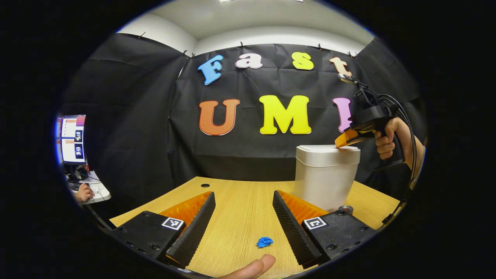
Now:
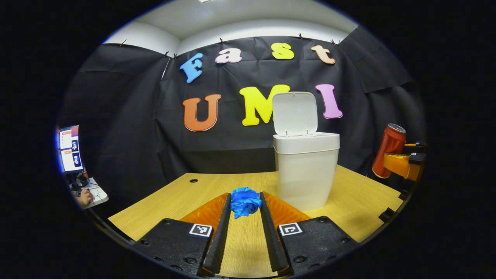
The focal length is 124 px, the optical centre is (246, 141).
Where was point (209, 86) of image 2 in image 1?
[228, 90]
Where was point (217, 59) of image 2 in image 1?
[237, 64]
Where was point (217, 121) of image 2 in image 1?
[234, 126]
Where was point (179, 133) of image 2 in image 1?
[194, 136]
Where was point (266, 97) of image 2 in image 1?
[286, 107]
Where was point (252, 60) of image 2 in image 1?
[272, 68]
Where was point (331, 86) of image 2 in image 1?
[347, 101]
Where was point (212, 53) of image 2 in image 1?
[232, 57]
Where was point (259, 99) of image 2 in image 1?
[278, 108]
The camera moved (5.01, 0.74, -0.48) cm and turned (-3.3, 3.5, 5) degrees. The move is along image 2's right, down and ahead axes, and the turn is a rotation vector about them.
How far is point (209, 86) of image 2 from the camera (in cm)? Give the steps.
Same point in image 1: (228, 90)
Lens distortion: too large to triangulate
Estimated depth ≈ 74.6 cm
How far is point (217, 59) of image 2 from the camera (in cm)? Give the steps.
Same point in image 1: (237, 64)
Lens distortion: too large to triangulate
Estimated depth ≈ 73.2 cm
